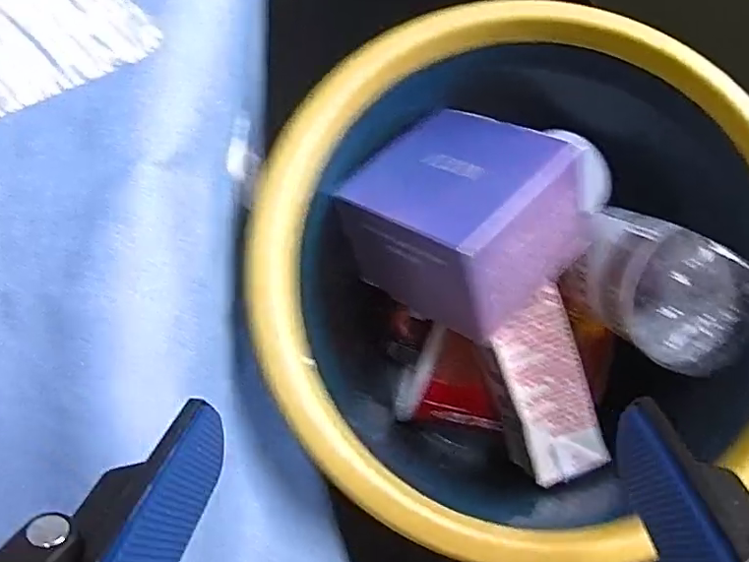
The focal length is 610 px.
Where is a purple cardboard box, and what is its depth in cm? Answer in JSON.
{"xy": [465, 215], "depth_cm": 22.4}
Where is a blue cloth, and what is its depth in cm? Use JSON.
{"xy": [6, 277], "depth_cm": 16.1}
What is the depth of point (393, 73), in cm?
24.4
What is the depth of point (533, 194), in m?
0.226
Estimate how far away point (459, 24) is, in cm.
24.4
